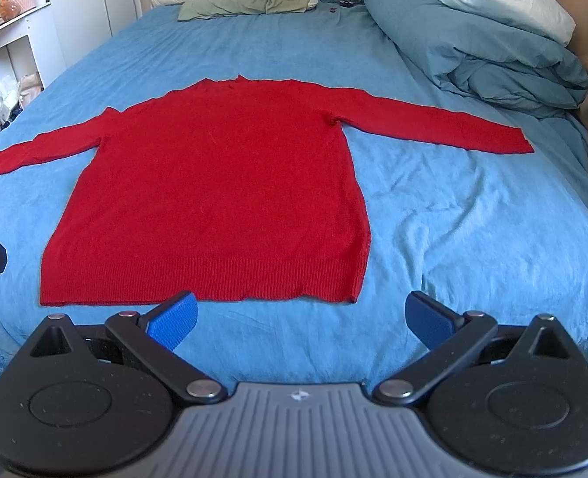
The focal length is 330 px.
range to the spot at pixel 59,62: 93.2cm
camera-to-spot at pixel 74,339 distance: 7.0cm
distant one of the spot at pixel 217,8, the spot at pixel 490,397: the spot at pixel 217,8
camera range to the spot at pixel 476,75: 61.2cm
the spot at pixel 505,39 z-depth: 56.1cm
